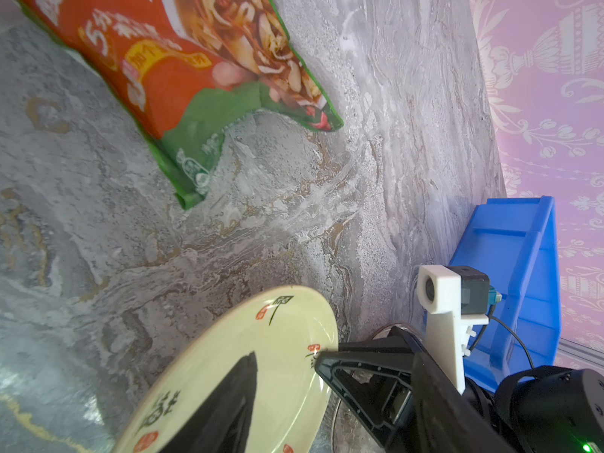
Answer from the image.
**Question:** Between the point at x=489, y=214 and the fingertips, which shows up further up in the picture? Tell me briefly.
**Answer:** In the picture, the point at x=489, y=214 appears further up.

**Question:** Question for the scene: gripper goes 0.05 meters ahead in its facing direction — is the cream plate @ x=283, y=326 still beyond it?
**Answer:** yep

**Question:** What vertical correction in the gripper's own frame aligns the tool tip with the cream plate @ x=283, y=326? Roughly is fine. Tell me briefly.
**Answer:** It's 5 centimeters down in the gripper's frame.

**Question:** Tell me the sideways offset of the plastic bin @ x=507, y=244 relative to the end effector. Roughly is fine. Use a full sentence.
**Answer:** The arm's lateral step to align the jaws with the plastic bin @ x=507, y=244 is 23 centimeters right.

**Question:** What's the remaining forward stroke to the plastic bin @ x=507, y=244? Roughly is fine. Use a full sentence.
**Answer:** Looking down the gripper's axis, the fingertips are behind the plastic bin @ x=507, y=244 by 23 centimeters.

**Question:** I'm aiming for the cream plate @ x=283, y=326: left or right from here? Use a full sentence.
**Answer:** From the hand's current position, the cream plate @ x=283, y=326 is to the left.

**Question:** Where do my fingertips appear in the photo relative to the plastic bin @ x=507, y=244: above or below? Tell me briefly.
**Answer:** The fingertips appear below the plastic bin @ x=507, y=244 in the photo.

